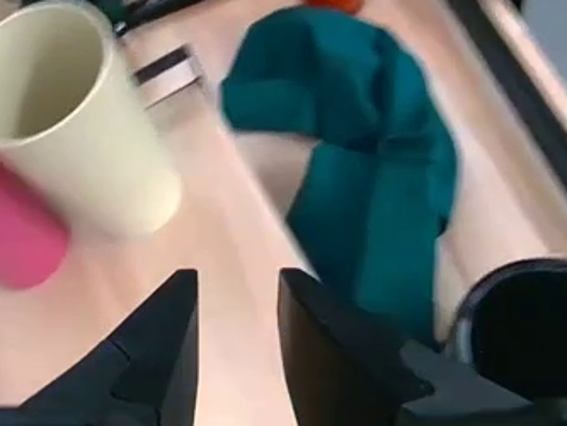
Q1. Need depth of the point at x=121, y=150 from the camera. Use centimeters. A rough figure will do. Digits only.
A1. 25

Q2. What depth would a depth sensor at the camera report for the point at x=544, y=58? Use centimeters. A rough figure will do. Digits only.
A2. 50

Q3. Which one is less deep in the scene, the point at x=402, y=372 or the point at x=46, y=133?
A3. point at x=402, y=372

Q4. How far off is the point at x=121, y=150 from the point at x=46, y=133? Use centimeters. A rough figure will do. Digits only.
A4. 5

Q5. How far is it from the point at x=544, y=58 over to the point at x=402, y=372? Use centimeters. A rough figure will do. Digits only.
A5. 50

